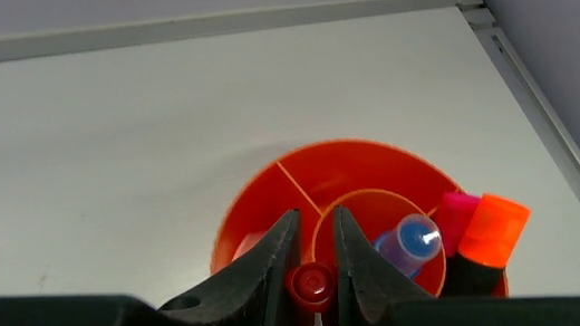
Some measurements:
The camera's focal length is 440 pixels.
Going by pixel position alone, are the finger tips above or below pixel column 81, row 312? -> Above
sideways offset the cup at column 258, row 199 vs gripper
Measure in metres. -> 0.033 m to the left
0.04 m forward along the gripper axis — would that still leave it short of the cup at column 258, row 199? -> Yes
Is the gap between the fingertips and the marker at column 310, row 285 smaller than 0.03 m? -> No
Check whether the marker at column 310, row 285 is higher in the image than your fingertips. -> No
